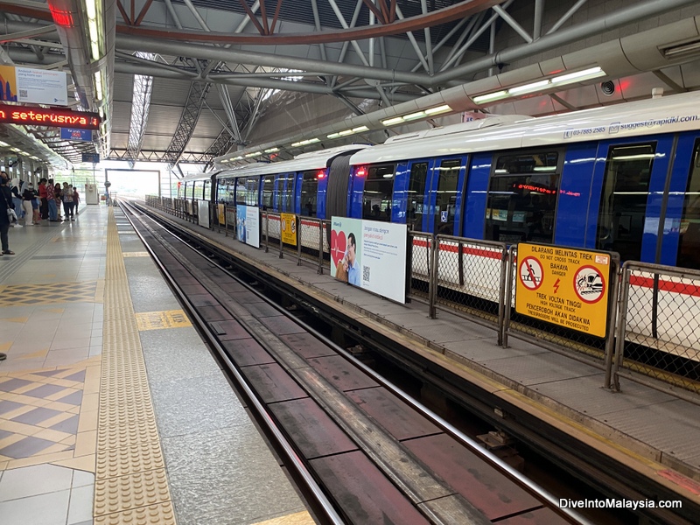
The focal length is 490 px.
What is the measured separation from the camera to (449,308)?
20.9ft

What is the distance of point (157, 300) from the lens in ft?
25.4

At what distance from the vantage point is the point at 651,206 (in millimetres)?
4730

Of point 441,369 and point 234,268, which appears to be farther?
point 234,268

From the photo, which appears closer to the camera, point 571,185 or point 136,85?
point 571,185

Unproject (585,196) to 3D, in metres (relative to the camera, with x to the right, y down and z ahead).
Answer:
(2.61, -0.73, 5.39)

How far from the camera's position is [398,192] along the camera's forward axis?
29.1 feet

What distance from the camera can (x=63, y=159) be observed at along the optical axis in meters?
41.6

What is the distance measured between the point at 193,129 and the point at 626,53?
39656mm

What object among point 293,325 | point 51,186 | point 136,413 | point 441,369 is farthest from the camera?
point 51,186

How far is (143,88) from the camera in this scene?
33.8 metres

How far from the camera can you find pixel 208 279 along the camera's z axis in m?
11.5

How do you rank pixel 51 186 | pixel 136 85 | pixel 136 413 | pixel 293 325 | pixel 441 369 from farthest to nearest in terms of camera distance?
pixel 136 85, pixel 51 186, pixel 293 325, pixel 441 369, pixel 136 413

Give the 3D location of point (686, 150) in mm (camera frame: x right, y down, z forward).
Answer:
(3107, -1038, 4488)

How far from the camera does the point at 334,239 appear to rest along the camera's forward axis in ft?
28.9

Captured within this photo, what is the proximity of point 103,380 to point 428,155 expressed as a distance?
5.82m

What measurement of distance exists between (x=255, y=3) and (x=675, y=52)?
34.4ft

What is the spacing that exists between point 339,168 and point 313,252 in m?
2.67

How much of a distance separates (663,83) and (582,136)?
644cm

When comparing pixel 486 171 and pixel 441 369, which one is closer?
pixel 441 369

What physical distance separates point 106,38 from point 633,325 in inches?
361

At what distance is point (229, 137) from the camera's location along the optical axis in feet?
152

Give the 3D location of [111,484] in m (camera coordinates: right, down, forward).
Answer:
(-1.40, 1.30, 2.85)
